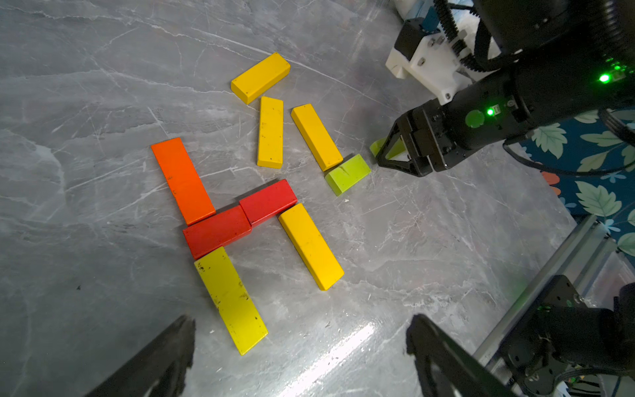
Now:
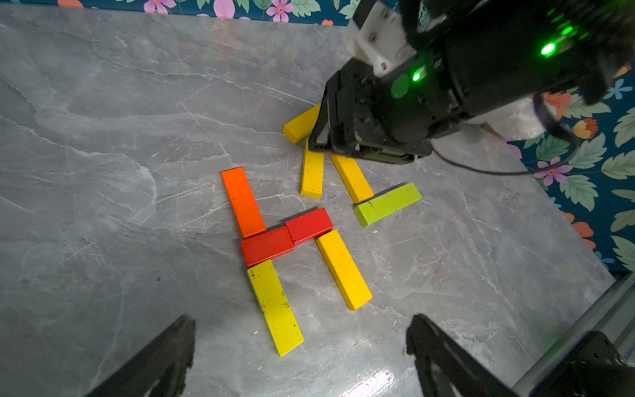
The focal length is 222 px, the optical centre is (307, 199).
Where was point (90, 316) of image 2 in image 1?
out of view
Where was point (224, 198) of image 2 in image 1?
[160, 179]
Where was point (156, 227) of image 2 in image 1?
[68, 223]
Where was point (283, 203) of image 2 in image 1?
[237, 178]
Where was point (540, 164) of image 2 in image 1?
hidden
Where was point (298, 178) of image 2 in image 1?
[253, 146]
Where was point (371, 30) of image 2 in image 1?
moved
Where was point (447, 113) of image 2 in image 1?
moved
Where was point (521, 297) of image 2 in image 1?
[493, 252]
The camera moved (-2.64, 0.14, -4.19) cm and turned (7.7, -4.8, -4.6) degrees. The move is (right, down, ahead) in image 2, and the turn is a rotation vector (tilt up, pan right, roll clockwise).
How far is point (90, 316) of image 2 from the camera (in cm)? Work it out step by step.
Match in image 1: out of view, so can't triangulate
Depth by eye ≈ 20.8 cm
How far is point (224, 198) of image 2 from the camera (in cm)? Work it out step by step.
Match in image 1: (160, 179)
Lens distortion: small
With the camera's turn undone = (160, 179) rotated by (-7.7, 4.8, 4.6) degrees = (187, 199)
Parallax in x = 187 - 224 = -37 px
Pixels from centre = 187 - 307 = -120 px
Depth = (focal length * move right - pixels from centre * move ahead) / parallax = (222 * (-2.64) - (-120) * (-4.19)) / (-37) = (-586.08 - 502.8) / (-37) = -1088.88 / (-37) = 29.4 cm
